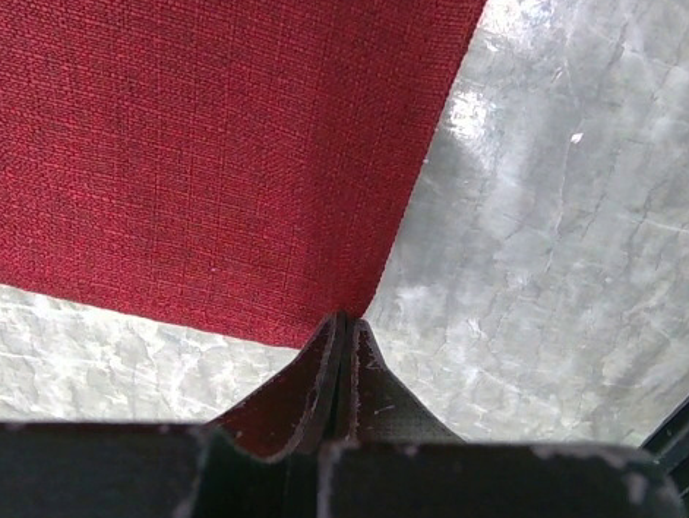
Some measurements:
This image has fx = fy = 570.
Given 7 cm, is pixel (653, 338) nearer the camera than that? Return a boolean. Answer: False
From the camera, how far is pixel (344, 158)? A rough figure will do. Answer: The depth is 13 cm.
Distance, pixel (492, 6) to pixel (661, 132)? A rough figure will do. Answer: About 5 cm, straight-line.
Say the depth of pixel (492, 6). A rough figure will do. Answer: That's 12 cm.
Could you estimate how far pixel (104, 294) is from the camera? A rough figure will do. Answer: That's 17 cm.
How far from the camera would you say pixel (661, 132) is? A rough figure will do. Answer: Roughly 13 cm from the viewpoint.
